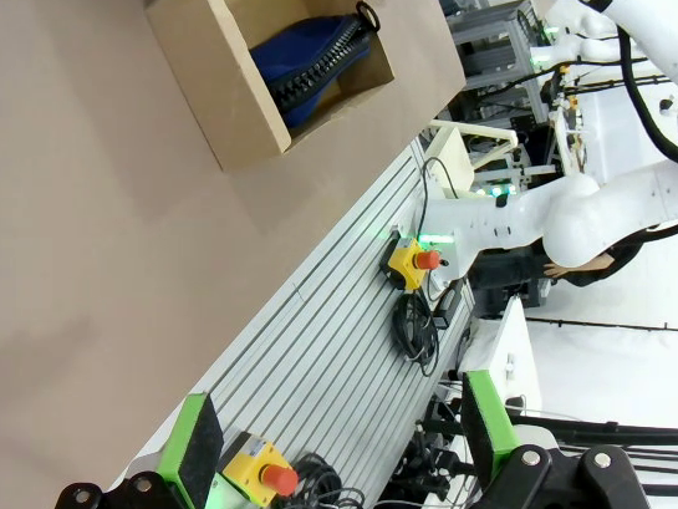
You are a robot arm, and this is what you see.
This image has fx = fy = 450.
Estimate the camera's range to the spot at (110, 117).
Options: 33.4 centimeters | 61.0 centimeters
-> 33.4 centimeters
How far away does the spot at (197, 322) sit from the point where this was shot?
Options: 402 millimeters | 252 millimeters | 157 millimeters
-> 402 millimeters
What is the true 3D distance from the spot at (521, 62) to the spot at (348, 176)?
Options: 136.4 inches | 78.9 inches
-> 78.9 inches
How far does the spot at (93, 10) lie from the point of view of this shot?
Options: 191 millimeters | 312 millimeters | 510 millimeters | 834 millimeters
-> 312 millimeters
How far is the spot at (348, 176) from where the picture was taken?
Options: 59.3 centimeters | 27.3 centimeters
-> 59.3 centimeters
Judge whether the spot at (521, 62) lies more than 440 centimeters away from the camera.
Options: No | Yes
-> No
